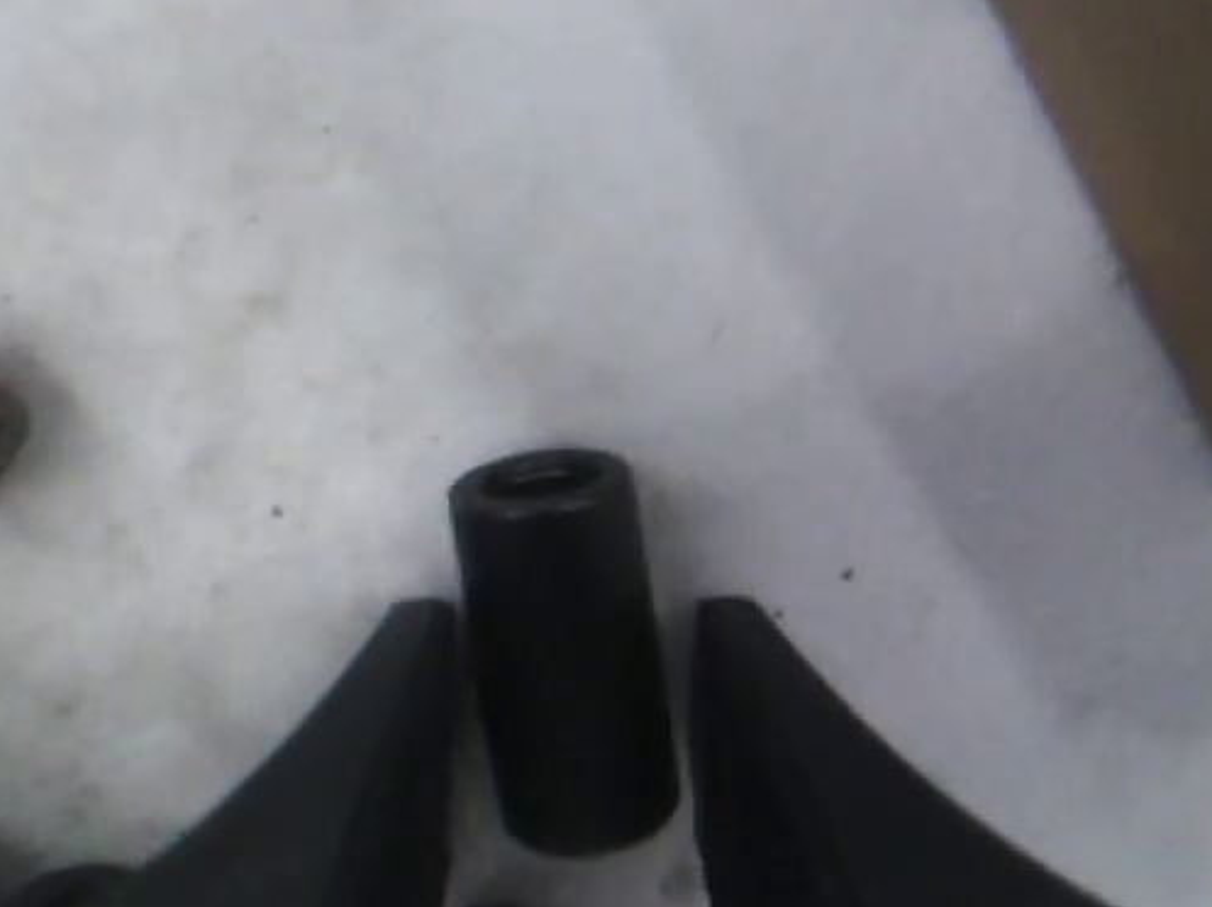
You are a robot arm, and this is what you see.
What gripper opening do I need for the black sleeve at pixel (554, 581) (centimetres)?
2 centimetres

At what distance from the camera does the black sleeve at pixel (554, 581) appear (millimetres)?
105 millimetres

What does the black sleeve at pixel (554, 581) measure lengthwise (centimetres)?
4 centimetres

